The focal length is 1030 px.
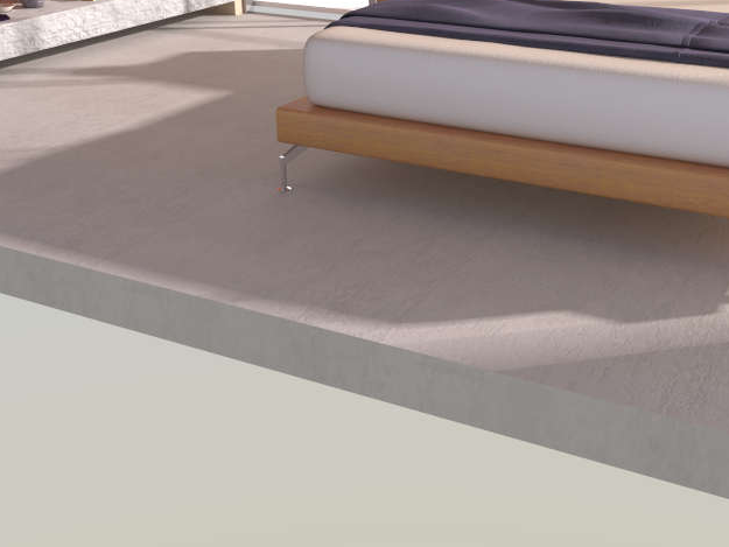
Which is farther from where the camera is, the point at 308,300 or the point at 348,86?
the point at 348,86

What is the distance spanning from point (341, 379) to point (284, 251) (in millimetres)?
601

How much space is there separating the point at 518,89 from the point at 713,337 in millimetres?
1004

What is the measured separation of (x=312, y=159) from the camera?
411 cm

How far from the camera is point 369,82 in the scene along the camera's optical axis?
3.48m

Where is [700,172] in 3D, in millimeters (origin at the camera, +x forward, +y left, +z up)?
(2986, -985, 297)

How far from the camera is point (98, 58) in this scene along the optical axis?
18.9 feet

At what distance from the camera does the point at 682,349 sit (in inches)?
104

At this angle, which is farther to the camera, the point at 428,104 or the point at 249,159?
the point at 249,159

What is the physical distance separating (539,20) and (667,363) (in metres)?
1.52

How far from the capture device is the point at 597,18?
11.6 ft

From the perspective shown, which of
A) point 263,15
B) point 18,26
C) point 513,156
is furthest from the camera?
point 263,15

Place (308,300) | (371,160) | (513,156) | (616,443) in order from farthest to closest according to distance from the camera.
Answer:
(371,160) → (513,156) → (308,300) → (616,443)

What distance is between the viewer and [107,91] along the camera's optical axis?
5.11 metres

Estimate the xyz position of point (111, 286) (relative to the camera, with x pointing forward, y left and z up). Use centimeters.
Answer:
(316, 76, -4)

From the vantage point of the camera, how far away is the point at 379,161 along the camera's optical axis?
4.07m

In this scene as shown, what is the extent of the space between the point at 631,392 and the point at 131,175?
88.0 inches

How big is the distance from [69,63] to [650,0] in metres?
3.17

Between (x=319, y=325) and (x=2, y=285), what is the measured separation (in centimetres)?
122

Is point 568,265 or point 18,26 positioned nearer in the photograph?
point 568,265

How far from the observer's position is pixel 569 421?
8.22 feet

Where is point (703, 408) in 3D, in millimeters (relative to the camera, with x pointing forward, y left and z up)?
(2390, -790, -315)

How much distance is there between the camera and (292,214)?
3568 mm
